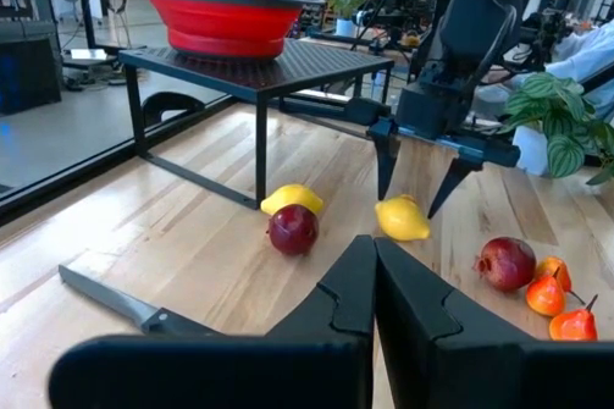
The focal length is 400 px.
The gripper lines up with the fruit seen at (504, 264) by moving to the right.
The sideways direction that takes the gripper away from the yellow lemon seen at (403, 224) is left.
